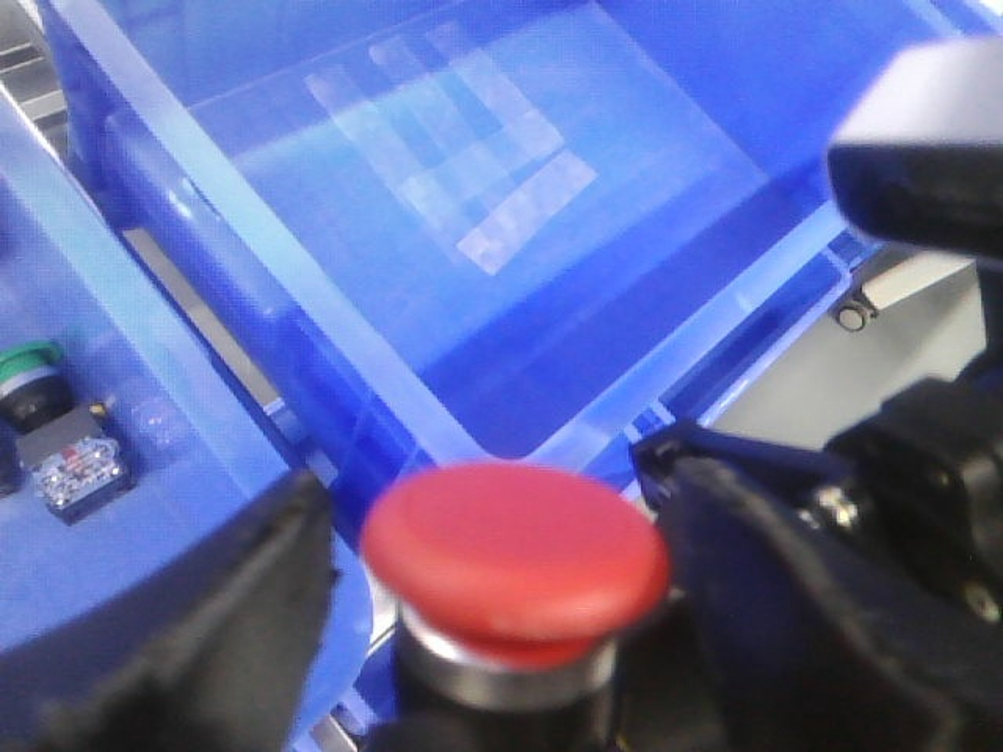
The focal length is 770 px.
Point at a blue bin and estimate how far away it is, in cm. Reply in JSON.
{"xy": [510, 231], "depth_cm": 51.7}
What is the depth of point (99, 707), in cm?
6.4
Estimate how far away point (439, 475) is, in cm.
10.7
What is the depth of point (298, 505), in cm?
10.5
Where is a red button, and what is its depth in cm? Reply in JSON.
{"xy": [527, 563], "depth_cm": 8.8}
